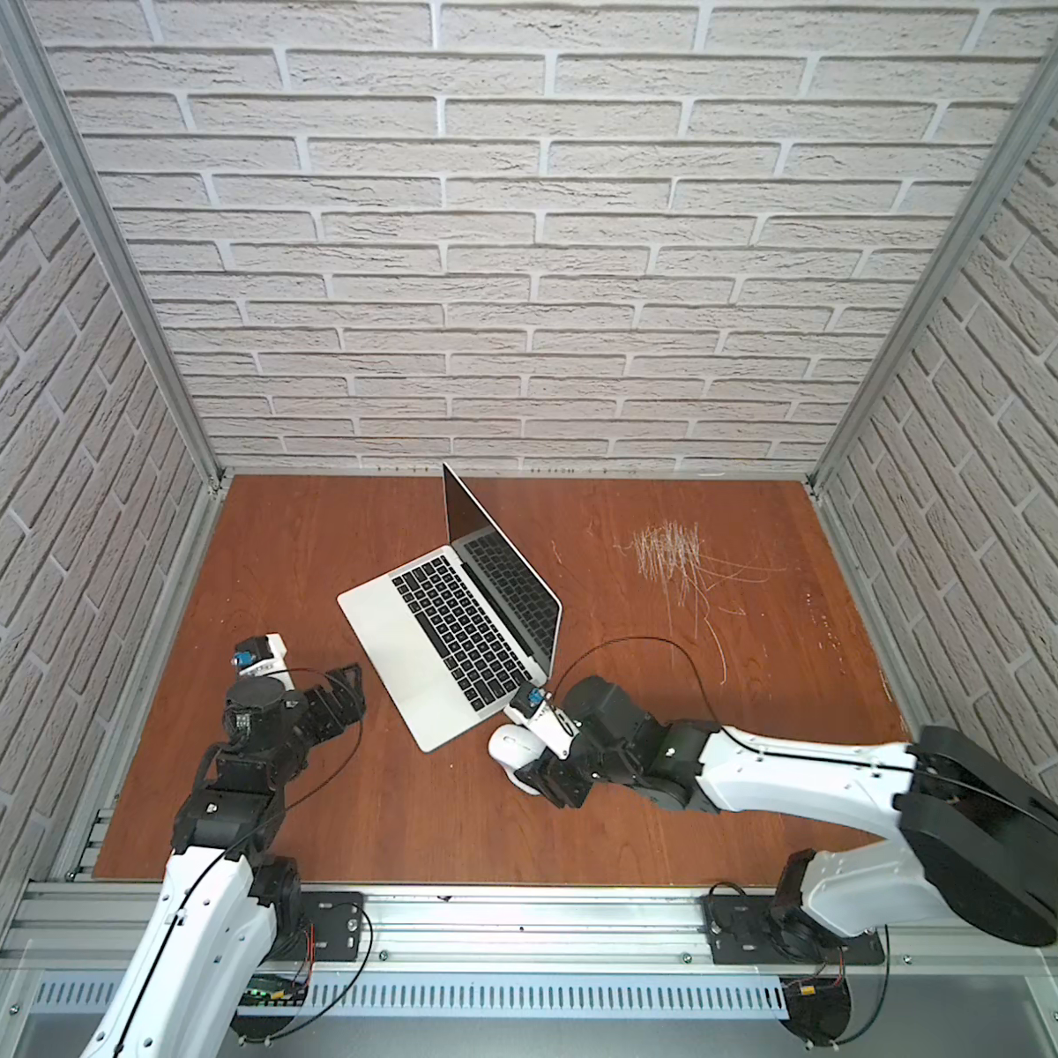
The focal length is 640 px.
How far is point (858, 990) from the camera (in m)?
0.73
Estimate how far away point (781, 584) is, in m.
1.08
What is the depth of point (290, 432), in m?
1.20
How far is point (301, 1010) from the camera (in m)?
0.70
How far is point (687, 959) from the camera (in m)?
0.74
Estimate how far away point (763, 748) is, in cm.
56.9
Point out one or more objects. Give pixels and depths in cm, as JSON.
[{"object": "right black controller board", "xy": [819, 1011], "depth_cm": 71.4}]
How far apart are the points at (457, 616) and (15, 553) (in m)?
0.58
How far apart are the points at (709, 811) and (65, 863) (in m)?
0.82
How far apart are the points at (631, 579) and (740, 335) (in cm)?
43.6
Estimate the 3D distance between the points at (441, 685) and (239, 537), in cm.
47.0
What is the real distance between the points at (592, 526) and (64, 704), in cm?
84.5
